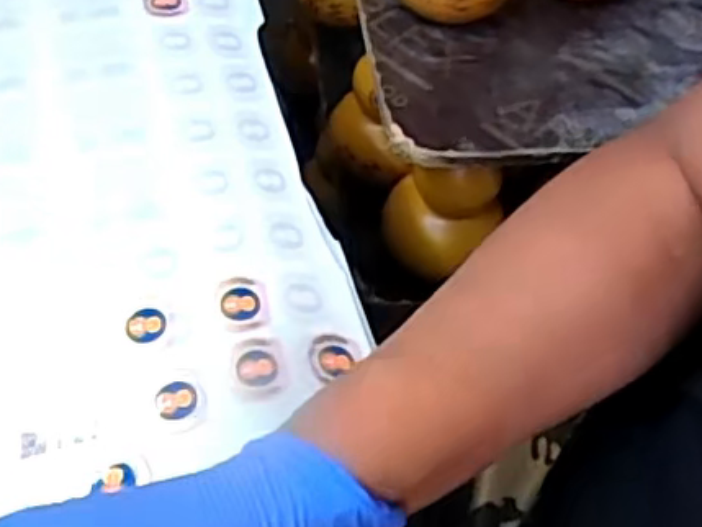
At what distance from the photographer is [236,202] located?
1.415ft

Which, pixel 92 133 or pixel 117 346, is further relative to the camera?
pixel 92 133

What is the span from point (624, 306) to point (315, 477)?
12.9cm

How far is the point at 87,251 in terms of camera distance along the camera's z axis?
0.409 metres

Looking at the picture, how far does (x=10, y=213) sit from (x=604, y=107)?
0.418 metres

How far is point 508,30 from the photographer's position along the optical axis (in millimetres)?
689

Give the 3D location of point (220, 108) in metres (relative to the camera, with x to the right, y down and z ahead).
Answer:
(-0.068, -0.081, 0.466)

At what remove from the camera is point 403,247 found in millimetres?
775

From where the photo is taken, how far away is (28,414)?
0.369 meters

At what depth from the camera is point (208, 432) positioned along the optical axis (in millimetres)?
363

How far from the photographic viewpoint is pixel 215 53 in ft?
1.615

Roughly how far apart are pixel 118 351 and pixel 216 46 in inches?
7.62

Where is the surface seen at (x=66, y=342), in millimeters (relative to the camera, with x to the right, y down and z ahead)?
(-120, 33, 387)

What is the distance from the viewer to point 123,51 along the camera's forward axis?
1.576 feet

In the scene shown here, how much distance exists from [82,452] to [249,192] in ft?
0.468

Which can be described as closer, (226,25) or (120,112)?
(120,112)

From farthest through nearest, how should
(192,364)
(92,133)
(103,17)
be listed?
(103,17), (92,133), (192,364)

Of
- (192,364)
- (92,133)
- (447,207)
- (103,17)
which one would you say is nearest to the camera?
(192,364)

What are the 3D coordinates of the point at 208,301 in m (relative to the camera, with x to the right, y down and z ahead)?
(-0.062, 0.016, 0.398)

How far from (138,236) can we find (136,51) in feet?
0.404

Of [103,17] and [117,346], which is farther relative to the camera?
[103,17]

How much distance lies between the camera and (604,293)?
321mm

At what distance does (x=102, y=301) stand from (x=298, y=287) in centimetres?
8.5
